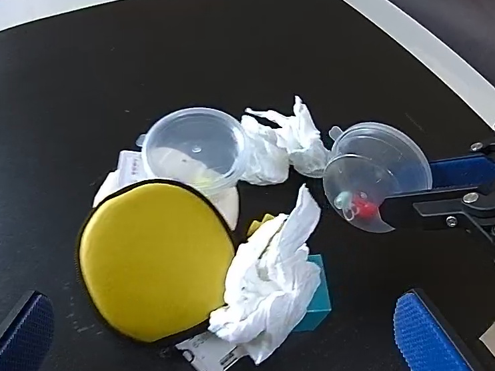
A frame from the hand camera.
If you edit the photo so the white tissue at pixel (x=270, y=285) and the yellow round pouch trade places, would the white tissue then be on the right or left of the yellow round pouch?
left
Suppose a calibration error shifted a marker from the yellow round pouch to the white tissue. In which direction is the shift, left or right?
right
